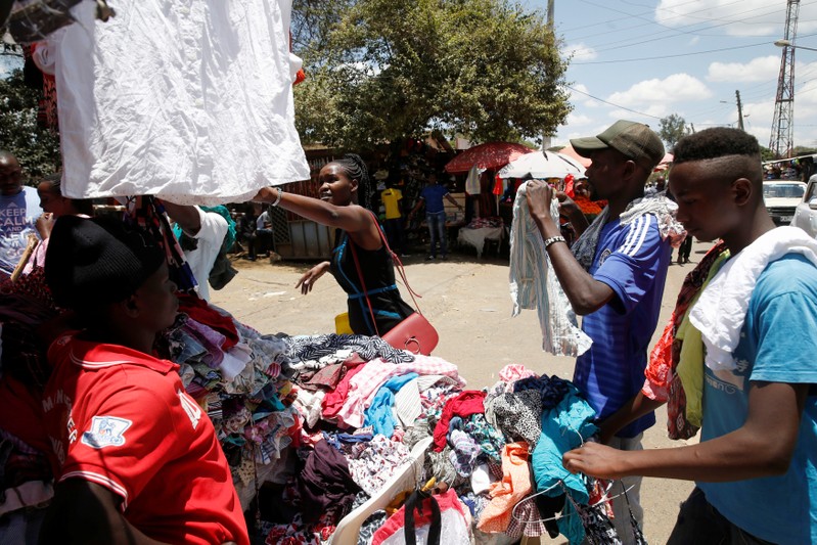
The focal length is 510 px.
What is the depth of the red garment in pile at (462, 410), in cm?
225.2
